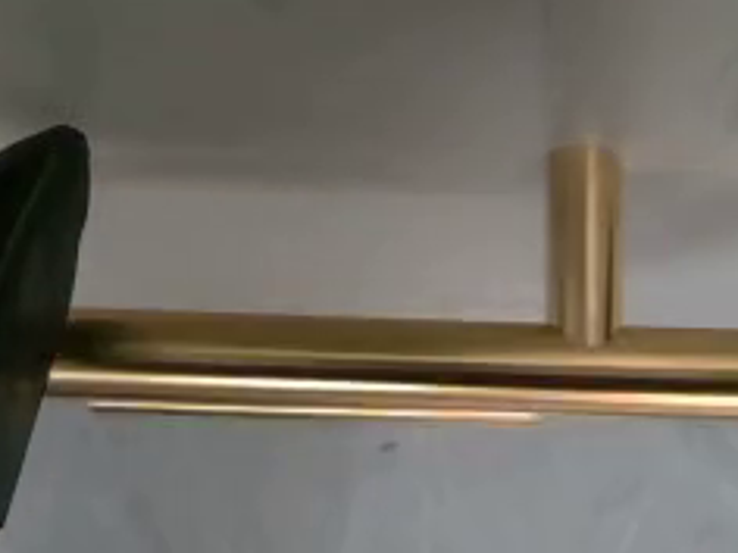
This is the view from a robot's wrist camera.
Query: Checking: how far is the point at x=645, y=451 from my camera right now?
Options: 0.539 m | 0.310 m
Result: 0.539 m
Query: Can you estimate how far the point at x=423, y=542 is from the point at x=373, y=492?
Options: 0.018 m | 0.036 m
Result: 0.036 m
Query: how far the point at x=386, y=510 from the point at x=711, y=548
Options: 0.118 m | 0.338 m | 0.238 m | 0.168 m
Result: 0.168 m
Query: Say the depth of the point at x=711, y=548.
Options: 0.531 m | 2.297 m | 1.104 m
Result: 0.531 m
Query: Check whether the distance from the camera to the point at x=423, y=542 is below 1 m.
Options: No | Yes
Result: Yes
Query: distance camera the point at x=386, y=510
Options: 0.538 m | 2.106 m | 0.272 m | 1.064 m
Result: 0.538 m
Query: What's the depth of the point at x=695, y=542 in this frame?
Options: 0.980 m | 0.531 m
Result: 0.531 m
